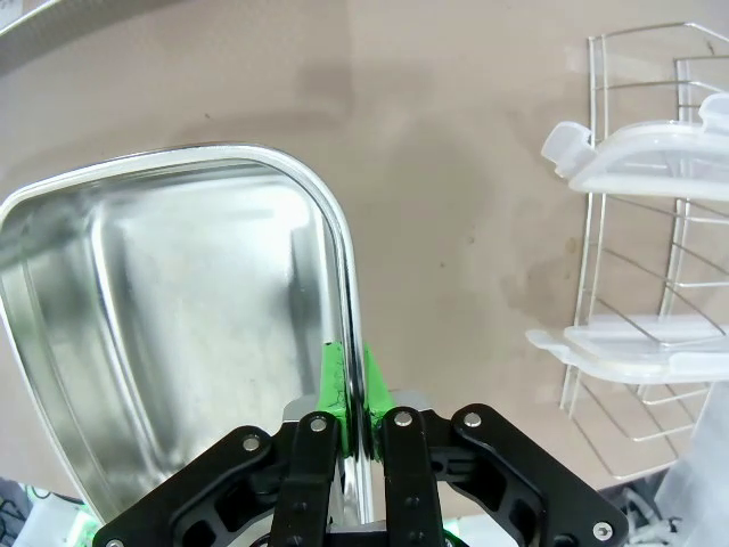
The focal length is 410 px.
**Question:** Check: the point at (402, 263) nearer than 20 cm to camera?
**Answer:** no

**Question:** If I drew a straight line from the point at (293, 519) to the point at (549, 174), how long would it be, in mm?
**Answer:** 257 mm

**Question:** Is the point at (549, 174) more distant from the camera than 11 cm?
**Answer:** yes

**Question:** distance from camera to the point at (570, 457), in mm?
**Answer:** 328 mm

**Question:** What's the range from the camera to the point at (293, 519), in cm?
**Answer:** 7.2 cm

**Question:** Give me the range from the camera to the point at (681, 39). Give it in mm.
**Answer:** 220 mm

